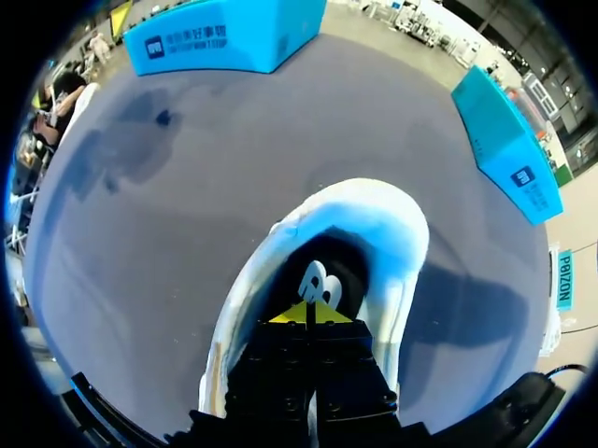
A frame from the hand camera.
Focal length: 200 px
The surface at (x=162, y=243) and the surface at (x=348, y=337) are 176 millimetres apart.
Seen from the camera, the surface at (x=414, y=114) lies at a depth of 262 millimetres.
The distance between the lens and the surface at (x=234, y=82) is 216 millimetres.
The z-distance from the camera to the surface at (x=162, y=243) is 146 millimetres.
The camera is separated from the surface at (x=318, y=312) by 91 millimetres.
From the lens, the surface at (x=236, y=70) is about 226 millimetres away.
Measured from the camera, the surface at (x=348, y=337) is 71 millimetres away.
